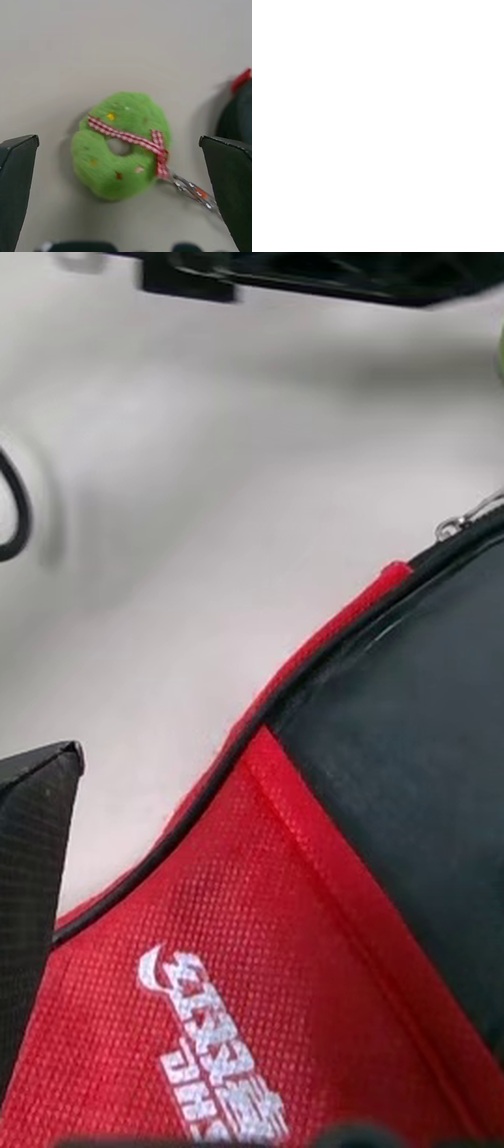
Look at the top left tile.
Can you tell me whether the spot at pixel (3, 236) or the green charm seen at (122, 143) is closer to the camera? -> The spot at pixel (3, 236)
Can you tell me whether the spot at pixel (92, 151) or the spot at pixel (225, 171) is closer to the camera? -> The spot at pixel (225, 171)
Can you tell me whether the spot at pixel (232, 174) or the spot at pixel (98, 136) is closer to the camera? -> The spot at pixel (232, 174)
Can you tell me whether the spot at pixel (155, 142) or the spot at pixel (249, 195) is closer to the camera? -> The spot at pixel (249, 195)
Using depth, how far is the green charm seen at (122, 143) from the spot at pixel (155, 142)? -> 2.3 cm
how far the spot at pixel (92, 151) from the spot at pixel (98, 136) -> 1.4 cm
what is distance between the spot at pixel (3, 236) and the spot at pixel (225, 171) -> 7.3 cm
